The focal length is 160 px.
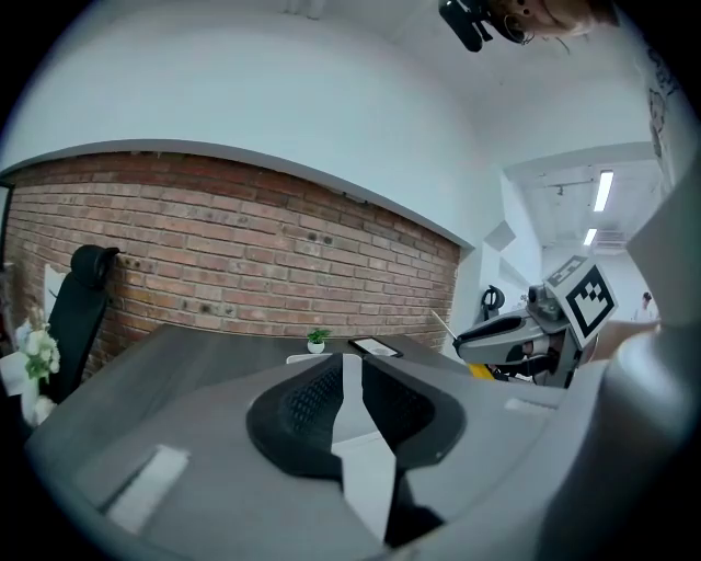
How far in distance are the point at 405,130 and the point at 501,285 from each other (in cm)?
201.9

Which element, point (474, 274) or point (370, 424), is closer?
point (370, 424)

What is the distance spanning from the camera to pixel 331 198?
27.57 inches

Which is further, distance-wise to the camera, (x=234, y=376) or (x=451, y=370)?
(x=451, y=370)

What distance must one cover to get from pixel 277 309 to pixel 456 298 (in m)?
1.24

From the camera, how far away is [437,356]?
670 millimetres

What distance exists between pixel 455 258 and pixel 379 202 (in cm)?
83.2

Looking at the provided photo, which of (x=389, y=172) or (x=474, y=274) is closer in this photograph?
(x=389, y=172)

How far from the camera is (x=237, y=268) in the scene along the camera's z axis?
0.55 meters

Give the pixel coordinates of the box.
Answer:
(367, 477)

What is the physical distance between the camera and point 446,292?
1144 mm

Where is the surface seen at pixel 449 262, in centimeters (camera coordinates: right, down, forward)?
(71.5, -10.4, 113.5)

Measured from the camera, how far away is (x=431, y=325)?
1.09 m

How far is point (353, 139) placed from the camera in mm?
572

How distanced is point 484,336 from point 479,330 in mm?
33

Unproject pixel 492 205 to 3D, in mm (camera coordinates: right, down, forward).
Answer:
(1026, -527, 959)

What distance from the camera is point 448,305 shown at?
3.842 ft

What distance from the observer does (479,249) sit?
105.7 centimetres
